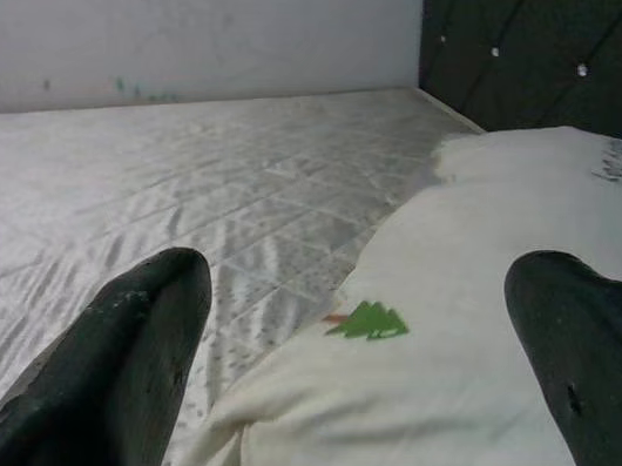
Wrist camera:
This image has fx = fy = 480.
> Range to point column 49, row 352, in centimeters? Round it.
Roughly 7cm from the viewpoint.
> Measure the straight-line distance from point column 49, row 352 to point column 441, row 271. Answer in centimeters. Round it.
Around 28cm.
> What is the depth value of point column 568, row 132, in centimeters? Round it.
53cm from the camera.
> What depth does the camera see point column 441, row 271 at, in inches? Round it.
Around 12in.
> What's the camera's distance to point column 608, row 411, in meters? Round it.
0.07m, roughly.
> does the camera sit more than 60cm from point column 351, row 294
no
